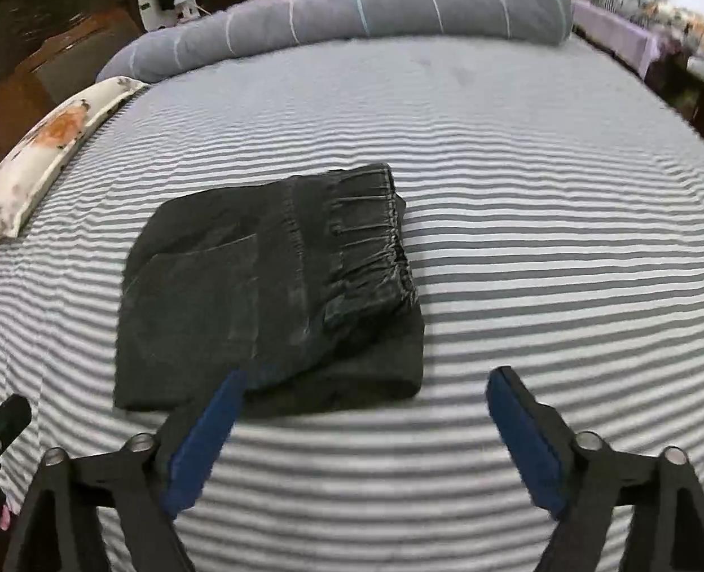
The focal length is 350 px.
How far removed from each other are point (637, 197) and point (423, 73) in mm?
464

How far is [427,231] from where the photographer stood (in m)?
0.340

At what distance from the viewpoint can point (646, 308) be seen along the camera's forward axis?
0.839ft

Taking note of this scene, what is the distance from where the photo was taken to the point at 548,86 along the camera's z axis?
54.5 centimetres

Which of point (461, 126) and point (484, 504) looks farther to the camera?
point (461, 126)

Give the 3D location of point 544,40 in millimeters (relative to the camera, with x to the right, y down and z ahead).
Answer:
(567, -730, 730)

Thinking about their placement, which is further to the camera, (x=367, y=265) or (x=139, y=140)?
(x=139, y=140)

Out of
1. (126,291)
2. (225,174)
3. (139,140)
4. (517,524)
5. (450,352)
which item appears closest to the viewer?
(517,524)

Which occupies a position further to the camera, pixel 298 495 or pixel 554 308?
pixel 554 308

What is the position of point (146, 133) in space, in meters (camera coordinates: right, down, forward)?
(-0.437, -0.315, 0.593)

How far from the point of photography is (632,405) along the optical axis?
21.0 centimetres

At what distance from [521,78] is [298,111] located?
463 mm

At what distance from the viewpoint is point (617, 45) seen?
129.0 centimetres

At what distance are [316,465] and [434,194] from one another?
0.295 m

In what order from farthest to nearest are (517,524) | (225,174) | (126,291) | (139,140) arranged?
(139,140)
(225,174)
(126,291)
(517,524)

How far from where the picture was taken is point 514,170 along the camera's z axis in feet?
1.263

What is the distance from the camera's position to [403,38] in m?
0.766

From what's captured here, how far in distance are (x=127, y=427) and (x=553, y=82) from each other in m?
0.901

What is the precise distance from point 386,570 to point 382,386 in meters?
0.142

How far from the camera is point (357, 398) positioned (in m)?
0.254

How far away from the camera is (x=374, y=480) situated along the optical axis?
218 mm

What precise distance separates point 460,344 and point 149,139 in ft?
2.219

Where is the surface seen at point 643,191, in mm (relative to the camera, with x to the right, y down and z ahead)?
(408, -129, 348)
